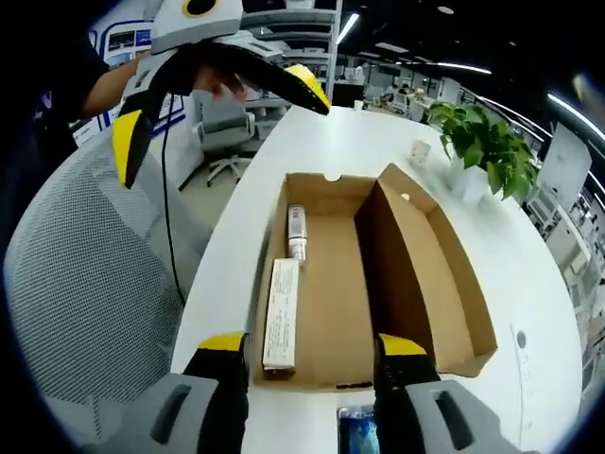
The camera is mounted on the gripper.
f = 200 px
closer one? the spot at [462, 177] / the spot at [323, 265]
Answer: the spot at [323, 265]
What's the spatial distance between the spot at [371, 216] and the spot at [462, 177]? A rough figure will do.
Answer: 39cm
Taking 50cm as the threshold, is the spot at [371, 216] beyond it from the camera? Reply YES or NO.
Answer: NO
